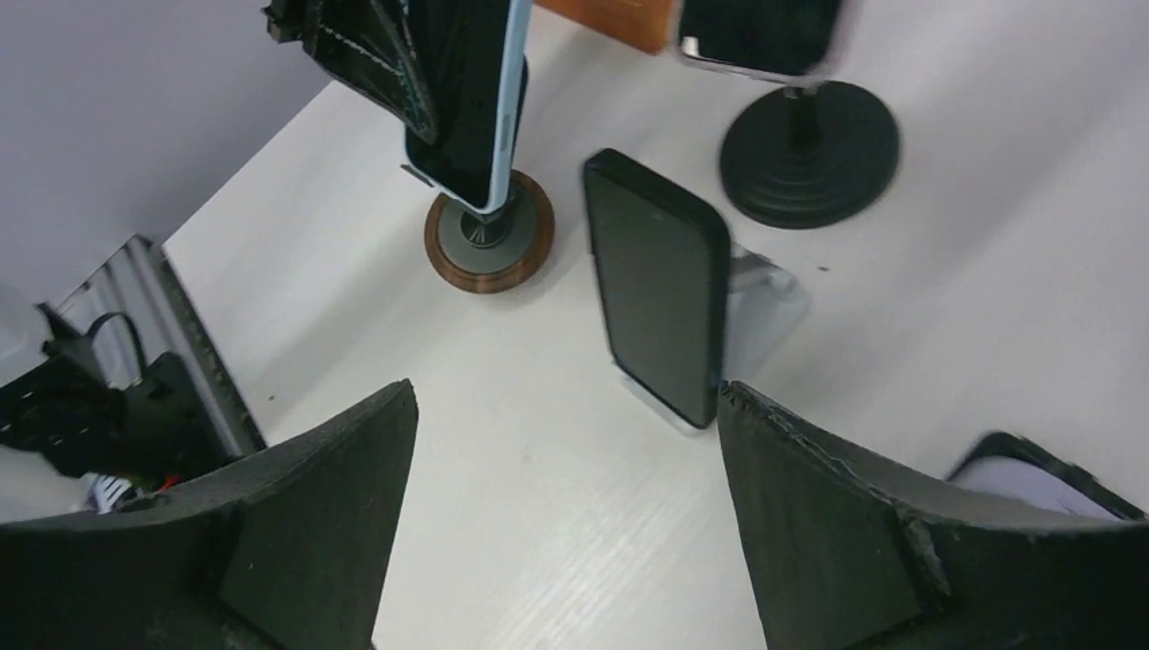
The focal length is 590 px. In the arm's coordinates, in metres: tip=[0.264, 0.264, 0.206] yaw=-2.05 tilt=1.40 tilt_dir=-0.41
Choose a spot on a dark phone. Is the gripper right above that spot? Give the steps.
Dark phone: at (660, 236)
Where the gripper would land: (695, 523)
Gap right in the picture ≈ 0.018 m, ignoring height (the point only appears left of the landing spot because of the viewpoint)
Gap up in the picture ≈ 0.082 m
Picture right, in the arm's axes = (cos(yaw), sin(yaw)) = (cos(-2.05), sin(-2.05)) = (-0.461, -0.887)
Picture up, in the arm's axes = (-sin(yaw), cos(yaw)) = (0.887, -0.461)
Move = gap right × picture right + gap up × picture up = 0.018 × (-0.461, -0.887) + 0.082 × (0.887, -0.461) = (0.064, -0.054) m
Goal = tip + move = (0.264, 0.264) + (0.064, -0.054) = (0.328, 0.210) m
Length of the move = √(0.064² + (-0.054)²) = 0.084 m
Lined up (within 0.02 m)? 0.084 ≥ 0.02, so no
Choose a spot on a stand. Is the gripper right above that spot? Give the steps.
Stand: at (812, 148)
Where the gripper would land: (695, 523)
Gap right in the picture ≈ 0.099 m
Gap up in the picture ≈ 0.218 m
Picture right, in the arm's axes = (cos(yaw), sin(yaw)) = (cos(-2.05), sin(-2.05)) = (-0.461, -0.887)
Picture up, in the arm's axes = (-sin(yaw), cos(yaw)) = (0.887, -0.461)
Move = gap right × picture right + gap up × picture up = 0.099 × (-0.461, -0.887) + 0.218 × (0.887, -0.461) = (0.148, -0.188) m
Goal = tip + move = (0.264, 0.264) + (0.148, -0.188) = (0.412, 0.076) m
Length of the move = √(0.148² + (-0.188)²) = 0.239 m
Lined up (within 0.02 m)? 0.239 ≥ 0.02, so no
